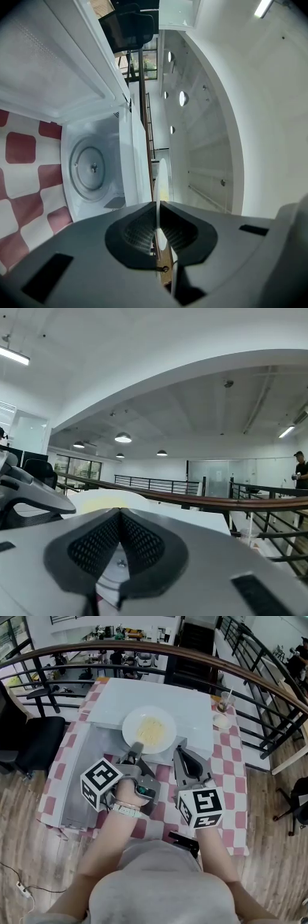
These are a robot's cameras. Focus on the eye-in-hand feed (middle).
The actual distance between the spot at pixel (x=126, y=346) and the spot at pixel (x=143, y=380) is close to 1.13m.
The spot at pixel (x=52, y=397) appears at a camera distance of 2.26m.
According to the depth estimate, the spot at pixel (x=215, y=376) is 2.32m from the camera.
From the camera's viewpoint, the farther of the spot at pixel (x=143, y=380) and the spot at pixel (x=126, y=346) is the spot at pixel (x=126, y=346).
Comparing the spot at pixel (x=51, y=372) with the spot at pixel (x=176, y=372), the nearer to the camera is the spot at pixel (x=176, y=372).
